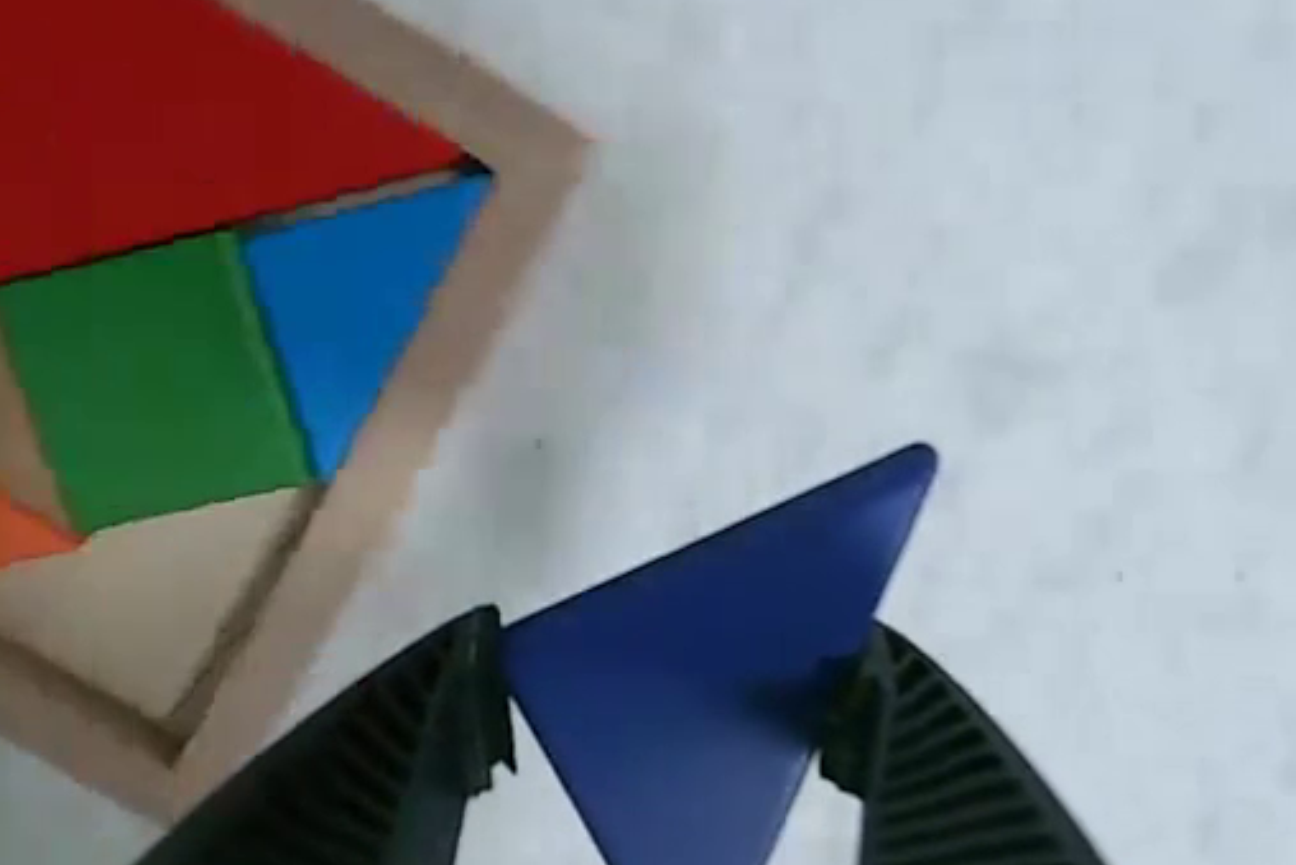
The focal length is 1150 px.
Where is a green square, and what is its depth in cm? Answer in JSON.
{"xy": [141, 361], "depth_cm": 15.0}
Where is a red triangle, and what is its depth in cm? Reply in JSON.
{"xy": [103, 110], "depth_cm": 14.2}
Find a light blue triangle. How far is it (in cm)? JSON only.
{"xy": [345, 279], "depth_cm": 14.7}
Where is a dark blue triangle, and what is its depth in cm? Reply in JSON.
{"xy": [669, 687], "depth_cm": 11.6}
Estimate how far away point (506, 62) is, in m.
0.15
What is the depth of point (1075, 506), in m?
0.16
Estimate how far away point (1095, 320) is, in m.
0.15
